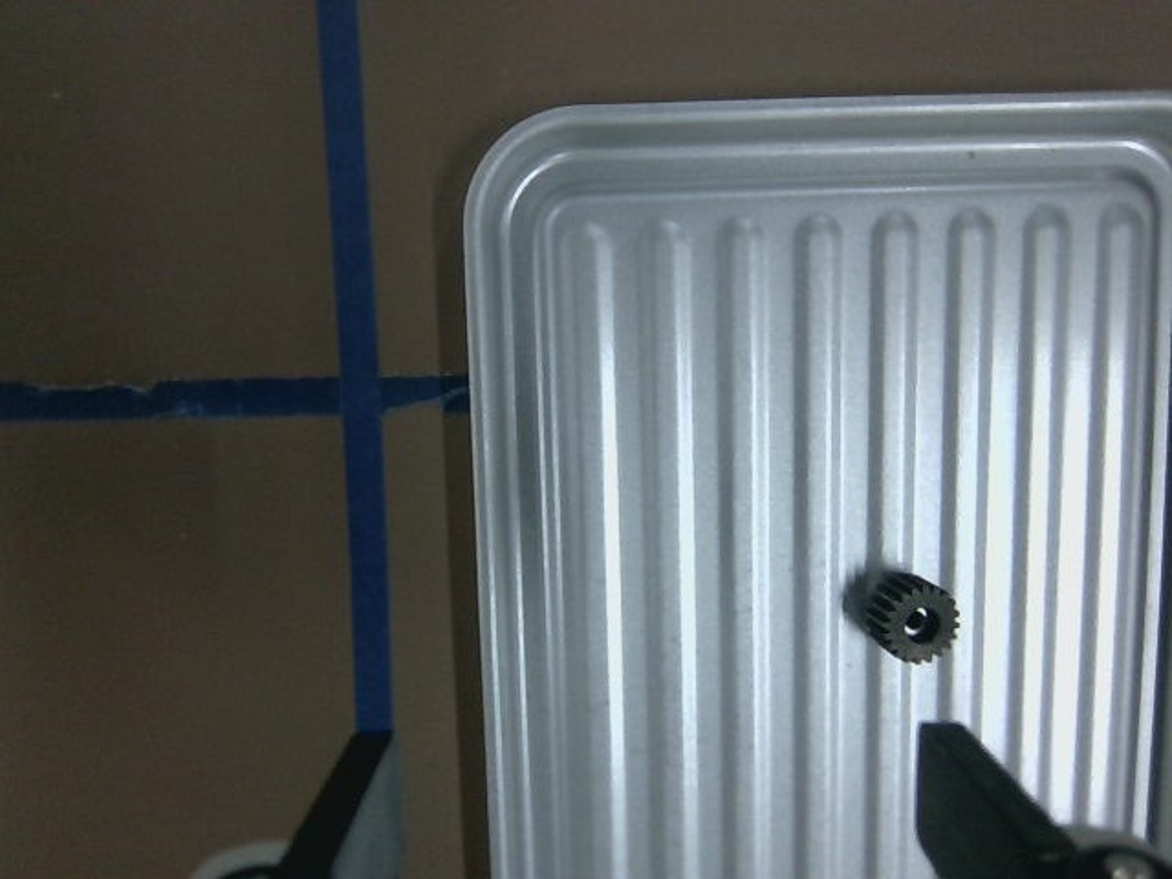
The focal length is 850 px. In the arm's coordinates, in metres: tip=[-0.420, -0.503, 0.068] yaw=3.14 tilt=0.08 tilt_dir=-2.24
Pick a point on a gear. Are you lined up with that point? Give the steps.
Gear: at (909, 614)
Going straight down, the gripper lands at: (622, 642)
Gap right in the image: about 0.075 m
Gap up in the image: about 0.007 m
Image right, in the arm's axes = (cos(yaw), sin(yaw)) = (cos(3.14), sin(3.14)) = (-1.000, 0.002)
Image up, in the arm's axes = (-sin(yaw), cos(yaw)) = (-0.002, -1.000)
Move = gap right * image right + gap up * image up = 0.075 * (-1.000, 0.002) + 0.007 * (-0.002, -1.000) = (-0.075, -0.007) m
Target = tip + move = (-0.420, -0.503) + (-0.075, -0.007) = (-0.495, -0.510) m
Length of the move = sqrt((-0.075)^2 + (-0.007)^2) = 0.075 m
Lined up (within 0.02 m)? 0.075 >= 0.02, so no
